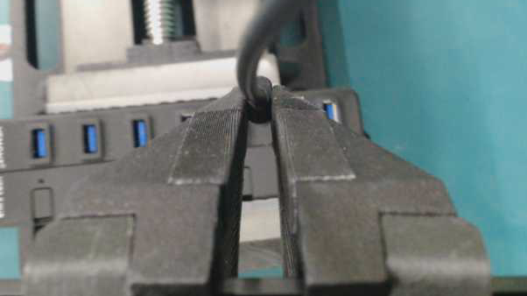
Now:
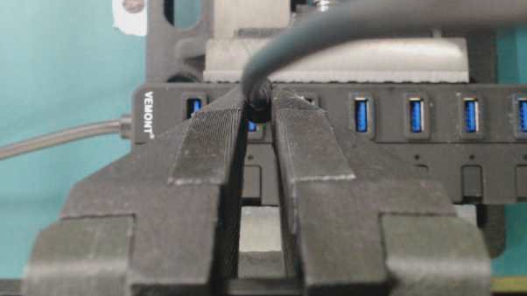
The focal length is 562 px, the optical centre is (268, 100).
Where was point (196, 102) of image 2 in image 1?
[39, 131]
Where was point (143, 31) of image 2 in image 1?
[9, 77]
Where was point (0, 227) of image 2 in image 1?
out of view
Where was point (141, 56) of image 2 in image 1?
[9, 99]
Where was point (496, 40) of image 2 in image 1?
[329, 55]
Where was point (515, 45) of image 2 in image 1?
[345, 58]
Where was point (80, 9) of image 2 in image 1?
out of view
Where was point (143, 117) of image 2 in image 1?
out of view
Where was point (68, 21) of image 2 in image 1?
out of view
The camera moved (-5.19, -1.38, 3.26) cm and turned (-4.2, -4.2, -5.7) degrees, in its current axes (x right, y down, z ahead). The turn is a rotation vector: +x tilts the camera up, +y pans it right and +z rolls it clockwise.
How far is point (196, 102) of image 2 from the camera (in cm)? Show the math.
Match in image 1: (39, 131)
Lens distortion: small
Corrected for the turn = (39, 131) rotated by (4.2, 4.2, 5.7) degrees = (86, 69)
Disparity in x = 86 − 196 = -110 px
Pixels from centre = 86 − 268 = -182 px
Depth = (focal length × move right − pixels from centre × move ahead) ÷ disparity = (562 × (-5.19) − (-182) × 3.26) ÷ (-110) = (-2916.78 − (-593.32)) ÷ (-110) = -2323.46 ÷ (-110) = 21.1 cm
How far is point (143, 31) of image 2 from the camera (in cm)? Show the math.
Match in image 1: (9, 77)
Lens distortion: small
Corrected for the turn = (9, 77) rotated by (4.2, 4.2, 5.7) degrees = (61, 14)
Disparity in x = 61 − 143 = -82 px
Pixels from centre = 61 − 268 = -207 px
Depth = (focal length × move right − pixels from centre × move ahead) ÷ disparity = (562 × (-5.19) − (-207) × 3.26) ÷ (-82) = (-2916.78 − (-674.82)) ÷ (-82) = -2241.96 ÷ (-82) = 27.3 cm
